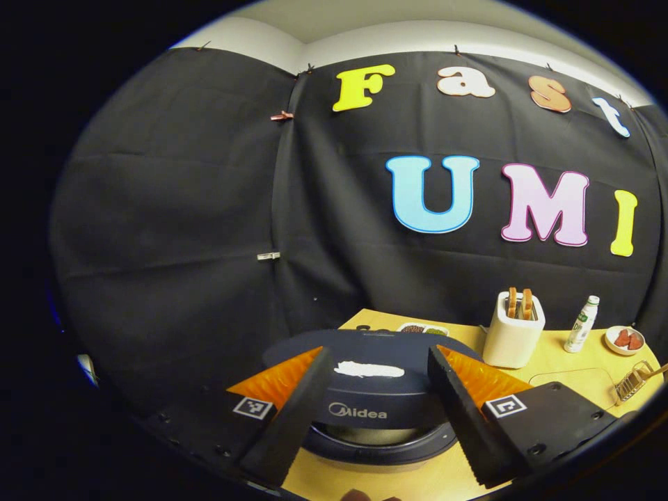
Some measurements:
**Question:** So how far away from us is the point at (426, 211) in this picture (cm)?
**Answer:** Around 71.4 centimeters

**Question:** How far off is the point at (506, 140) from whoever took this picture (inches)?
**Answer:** Around 20.3 inches

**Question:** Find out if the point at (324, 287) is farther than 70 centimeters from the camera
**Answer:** Yep

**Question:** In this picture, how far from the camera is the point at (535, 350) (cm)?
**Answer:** Around 38.8 centimeters

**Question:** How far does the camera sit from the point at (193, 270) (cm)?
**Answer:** Around 69.4 centimeters

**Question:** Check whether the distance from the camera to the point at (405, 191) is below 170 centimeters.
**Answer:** Yep

